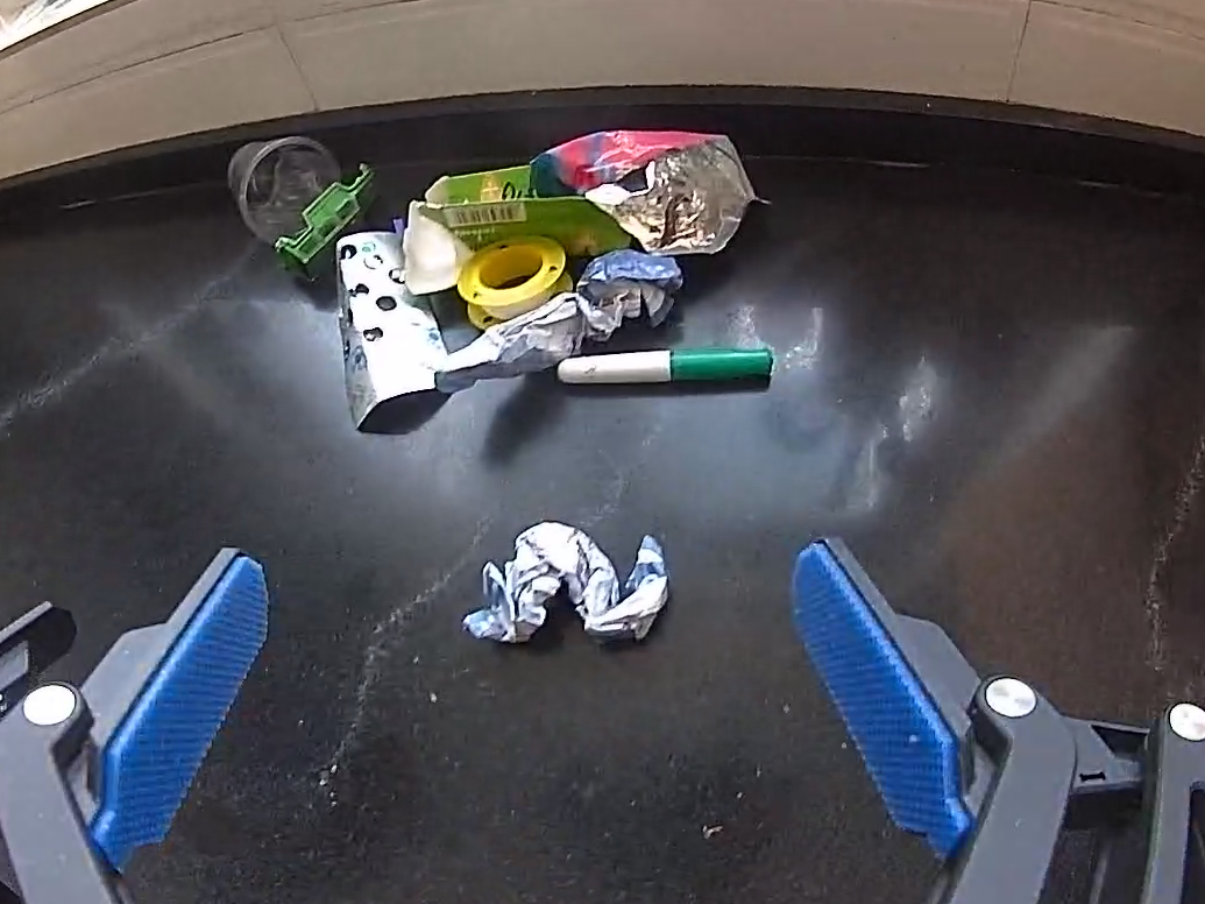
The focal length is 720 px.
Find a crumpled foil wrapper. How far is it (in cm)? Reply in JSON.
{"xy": [572, 585], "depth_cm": 26.4}
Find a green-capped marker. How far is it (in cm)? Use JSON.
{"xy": [665, 364], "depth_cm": 32.4}
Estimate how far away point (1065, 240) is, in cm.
32.5
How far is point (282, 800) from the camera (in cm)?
25.5
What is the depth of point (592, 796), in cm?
23.8
